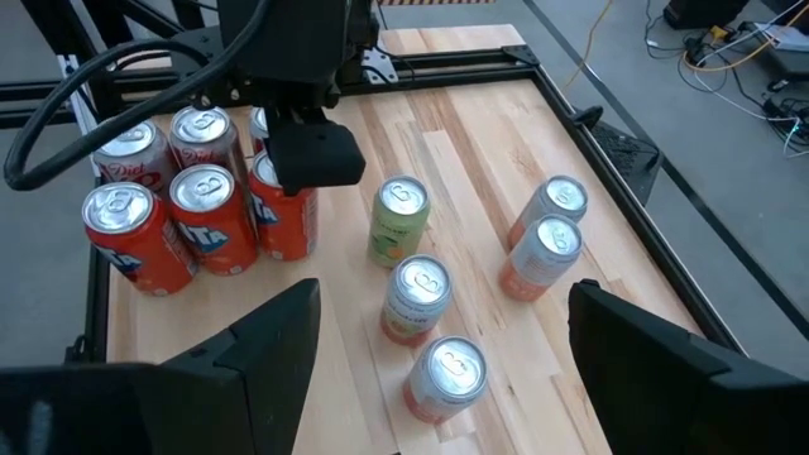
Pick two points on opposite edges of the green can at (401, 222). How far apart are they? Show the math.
Actual size ≈ 6.3 cm
Opposite edges: (372, 216), (425, 227)
Apparent size = √((425 − 372)² + (227 − 216)²) = 54 px
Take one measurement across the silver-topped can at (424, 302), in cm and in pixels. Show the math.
Actual size ≈ 6.2 cm
Opposite edges: (387, 293), (446, 308)
Apparent size = √((446 − 387)² + (308 − 293)²) = 61 px
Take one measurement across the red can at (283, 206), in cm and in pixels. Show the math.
Actual size ≈ 6.2 cm
Opposite edges: (253, 206), (316, 206)
Apparent size = 316 − 253 = 63 px
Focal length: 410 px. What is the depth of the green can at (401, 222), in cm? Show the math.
Distance = focal length × actual size ÷ apparent size = 410 × 6.3 ÷ 54 = 47.8 cm
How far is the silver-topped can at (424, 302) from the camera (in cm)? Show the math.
Distance = focal length × actual size ÷ apparent size = 410 × 6.2 ÷ 61 = 41.7 cm
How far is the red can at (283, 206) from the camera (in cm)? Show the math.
Distance = focal length × actual size ÷ apparent size = 410 × 6.2 ÷ 63 = 40.3 cm
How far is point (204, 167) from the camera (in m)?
0.386
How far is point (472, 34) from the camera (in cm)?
86.4
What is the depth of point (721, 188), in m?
2.119
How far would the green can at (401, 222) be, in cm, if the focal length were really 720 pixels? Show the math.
Distance = focal length × actual size ÷ apparent size = 720 × 6.3 ÷ 54 = 84.0 cm
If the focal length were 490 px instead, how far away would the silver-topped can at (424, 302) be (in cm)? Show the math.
Distance = focal length × actual size ÷ apparent size = 490 × 6.2 ÷ 61 = 49.8 cm
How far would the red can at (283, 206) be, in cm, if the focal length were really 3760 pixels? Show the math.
Distance = focal length × actual size ÷ apparent size = 3760 × 6.2 ÷ 63 = 370.0 cm
